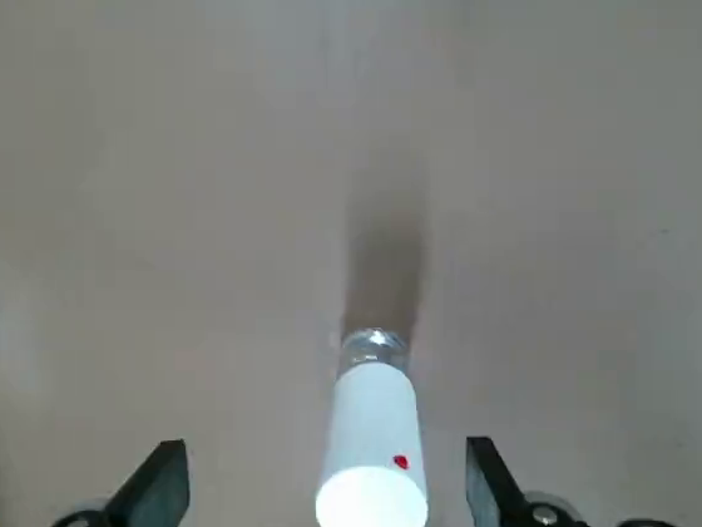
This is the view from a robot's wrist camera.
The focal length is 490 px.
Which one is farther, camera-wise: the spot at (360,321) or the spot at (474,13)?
spot at (360,321)
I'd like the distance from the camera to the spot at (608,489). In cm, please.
45.1
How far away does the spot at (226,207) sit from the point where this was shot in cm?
39.2
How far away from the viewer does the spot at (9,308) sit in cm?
42.6
